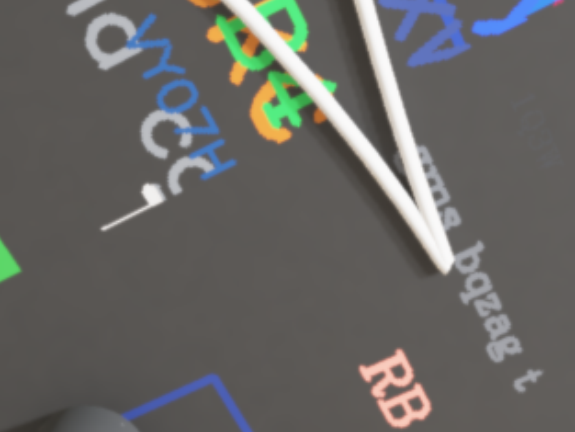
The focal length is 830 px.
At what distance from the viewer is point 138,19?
243mm

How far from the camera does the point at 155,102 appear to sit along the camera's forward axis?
249 mm

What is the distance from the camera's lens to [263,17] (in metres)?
0.24

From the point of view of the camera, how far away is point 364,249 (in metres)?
0.26

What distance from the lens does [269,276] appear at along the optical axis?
10.35 inches

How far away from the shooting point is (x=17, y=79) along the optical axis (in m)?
0.25

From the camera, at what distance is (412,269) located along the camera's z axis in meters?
0.26

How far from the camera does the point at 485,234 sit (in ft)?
0.83

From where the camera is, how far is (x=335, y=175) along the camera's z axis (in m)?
0.25
